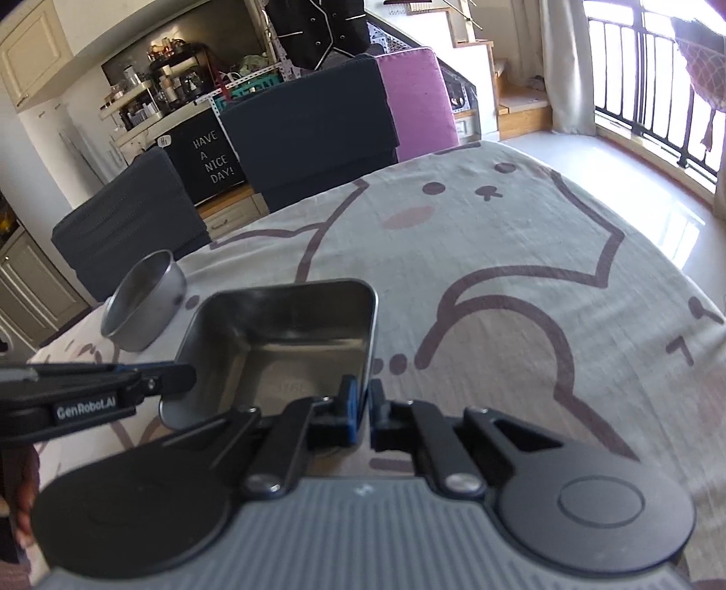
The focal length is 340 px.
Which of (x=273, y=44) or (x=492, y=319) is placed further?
(x=273, y=44)

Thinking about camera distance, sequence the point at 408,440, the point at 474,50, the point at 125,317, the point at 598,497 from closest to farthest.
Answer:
1. the point at 598,497
2. the point at 408,440
3. the point at 125,317
4. the point at 474,50

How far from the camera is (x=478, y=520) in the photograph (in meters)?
0.05

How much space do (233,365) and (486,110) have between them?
2250mm

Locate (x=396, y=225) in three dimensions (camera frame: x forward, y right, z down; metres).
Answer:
(0.310, 0.032, -0.077)

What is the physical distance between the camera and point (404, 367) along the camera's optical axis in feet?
0.69

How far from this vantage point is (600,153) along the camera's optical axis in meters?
1.63

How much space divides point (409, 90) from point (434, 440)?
1742mm

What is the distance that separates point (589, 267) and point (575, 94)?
2434 mm

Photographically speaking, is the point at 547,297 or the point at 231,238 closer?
the point at 547,297

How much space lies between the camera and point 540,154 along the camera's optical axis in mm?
1745

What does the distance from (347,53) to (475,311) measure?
1.70m

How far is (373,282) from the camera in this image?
269 mm

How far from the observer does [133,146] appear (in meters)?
1.43

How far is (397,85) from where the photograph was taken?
4.513 feet

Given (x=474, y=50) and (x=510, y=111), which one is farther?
(x=510, y=111)

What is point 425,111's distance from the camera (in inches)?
58.76

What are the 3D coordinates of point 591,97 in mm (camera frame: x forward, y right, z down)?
(1642, 1648, -1510)

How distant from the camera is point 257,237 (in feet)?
1.20

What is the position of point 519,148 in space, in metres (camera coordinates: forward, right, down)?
(1.845, 1.018, -1.035)

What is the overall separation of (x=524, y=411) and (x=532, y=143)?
2.30 meters

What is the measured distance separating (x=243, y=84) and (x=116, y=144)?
2.702 feet

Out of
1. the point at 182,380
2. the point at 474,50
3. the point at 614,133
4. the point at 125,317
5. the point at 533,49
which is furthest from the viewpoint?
the point at 533,49
